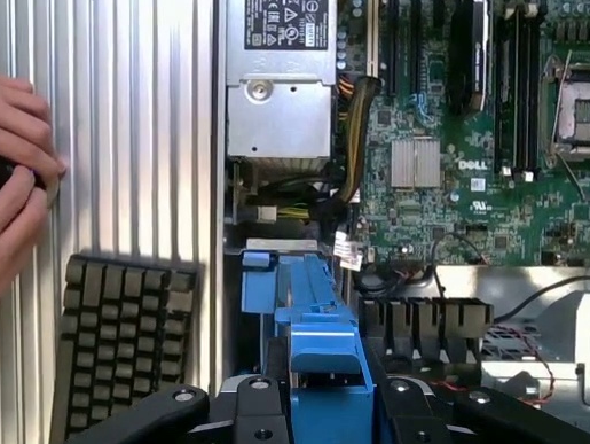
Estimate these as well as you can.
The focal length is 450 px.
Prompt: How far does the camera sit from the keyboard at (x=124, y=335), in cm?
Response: It's 41.5 cm away.

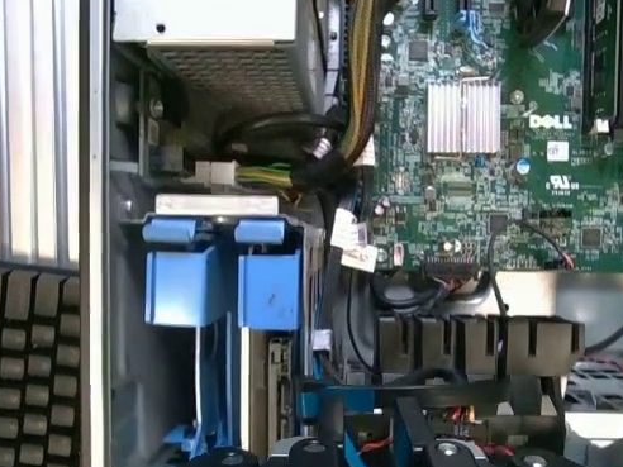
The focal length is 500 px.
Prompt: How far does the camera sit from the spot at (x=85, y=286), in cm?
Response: It's 17.0 cm away.

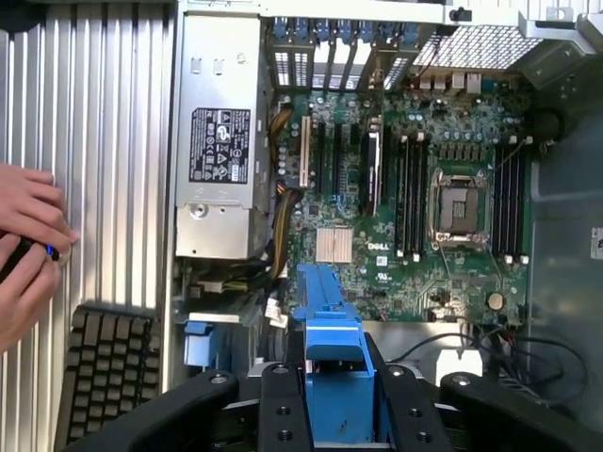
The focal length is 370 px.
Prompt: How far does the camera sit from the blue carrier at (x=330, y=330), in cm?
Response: It's 12.6 cm away.

